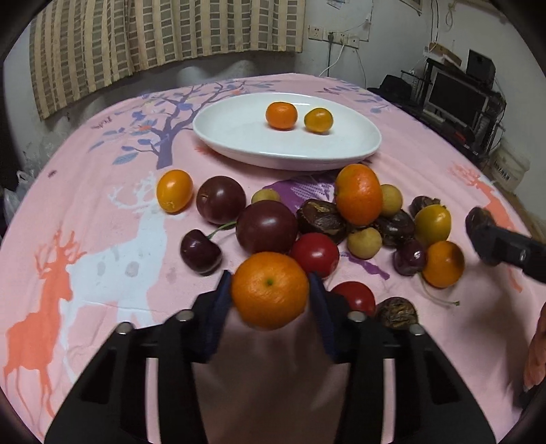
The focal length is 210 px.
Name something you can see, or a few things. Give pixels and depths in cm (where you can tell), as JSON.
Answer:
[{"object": "white oval plate", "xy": [239, 137], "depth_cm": 26.4}, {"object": "pink deer-print tablecloth", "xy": [102, 212], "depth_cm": 17.3}, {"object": "round orange", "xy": [270, 290], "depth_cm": 9.9}, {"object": "striped curtain", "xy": [154, 38]}, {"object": "monitor", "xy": [457, 99]}]

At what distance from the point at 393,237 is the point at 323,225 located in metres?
0.060

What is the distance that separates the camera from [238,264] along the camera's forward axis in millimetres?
146

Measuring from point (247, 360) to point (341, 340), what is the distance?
0.062m

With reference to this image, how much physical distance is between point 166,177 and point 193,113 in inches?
10.12

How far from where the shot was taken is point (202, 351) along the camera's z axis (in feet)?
0.208

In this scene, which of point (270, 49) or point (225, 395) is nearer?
point (225, 395)

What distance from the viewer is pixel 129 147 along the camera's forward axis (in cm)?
26.7

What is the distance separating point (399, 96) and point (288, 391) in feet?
4.424

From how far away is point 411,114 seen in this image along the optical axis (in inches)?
32.39

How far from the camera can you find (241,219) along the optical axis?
0.135 meters

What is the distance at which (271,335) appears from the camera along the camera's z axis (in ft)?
0.368

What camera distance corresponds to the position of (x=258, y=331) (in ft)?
0.374

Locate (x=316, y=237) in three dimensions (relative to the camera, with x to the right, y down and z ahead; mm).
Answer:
(29, 8, 130)

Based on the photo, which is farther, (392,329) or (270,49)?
(270,49)

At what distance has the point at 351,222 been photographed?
0.136 meters

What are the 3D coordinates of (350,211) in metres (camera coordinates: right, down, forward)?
(0.052, -0.008, 0.129)
